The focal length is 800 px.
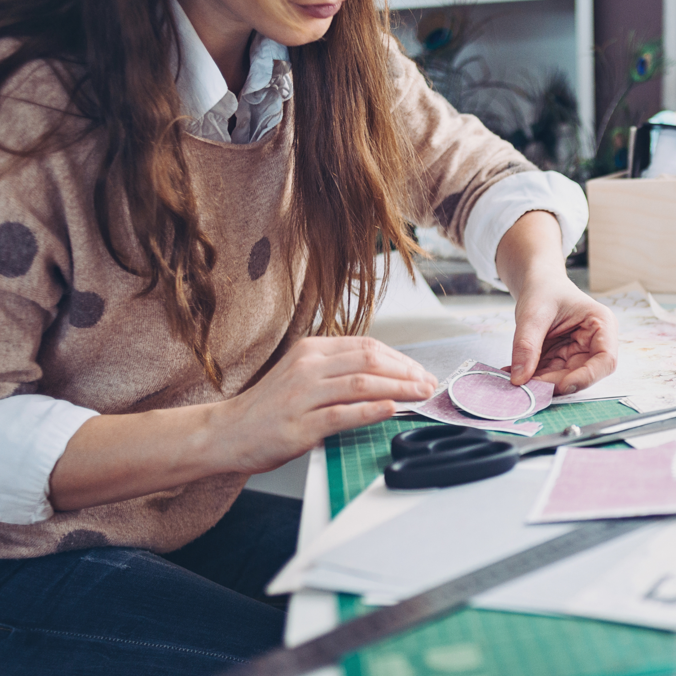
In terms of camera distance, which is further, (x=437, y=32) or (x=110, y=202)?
(x=437, y=32)

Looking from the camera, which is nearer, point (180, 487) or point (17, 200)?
point (17, 200)

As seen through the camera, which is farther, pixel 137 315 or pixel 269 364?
pixel 269 364

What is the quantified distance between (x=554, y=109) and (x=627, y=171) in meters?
0.37

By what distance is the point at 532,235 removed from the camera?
2.88 feet

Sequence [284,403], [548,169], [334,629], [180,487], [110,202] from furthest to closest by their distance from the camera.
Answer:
1. [548,169]
2. [180,487]
3. [110,202]
4. [284,403]
5. [334,629]

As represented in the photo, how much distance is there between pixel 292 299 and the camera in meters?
0.86

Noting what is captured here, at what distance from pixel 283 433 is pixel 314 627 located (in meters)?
0.19

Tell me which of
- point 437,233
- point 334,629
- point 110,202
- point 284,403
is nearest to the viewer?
point 334,629

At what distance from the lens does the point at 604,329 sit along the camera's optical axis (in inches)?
27.7

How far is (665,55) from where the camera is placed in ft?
4.78

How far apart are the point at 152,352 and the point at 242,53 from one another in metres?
0.32

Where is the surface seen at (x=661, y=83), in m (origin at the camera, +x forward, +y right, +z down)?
(1.54, 0.62, -0.49)

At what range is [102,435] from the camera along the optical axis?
1.92 feet

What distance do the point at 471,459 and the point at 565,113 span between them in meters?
1.17

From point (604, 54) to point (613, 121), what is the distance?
0.55 ft

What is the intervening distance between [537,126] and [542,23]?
0.24m

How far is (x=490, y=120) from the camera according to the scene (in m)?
1.60

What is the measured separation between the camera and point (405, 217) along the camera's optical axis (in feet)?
3.18

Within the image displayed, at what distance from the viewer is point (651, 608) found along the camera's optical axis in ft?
1.15

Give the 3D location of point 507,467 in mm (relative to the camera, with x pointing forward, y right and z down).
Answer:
(506, 107, 82)

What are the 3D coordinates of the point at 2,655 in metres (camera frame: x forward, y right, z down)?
(0.61, -0.25, 0.24)

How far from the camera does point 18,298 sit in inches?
24.6
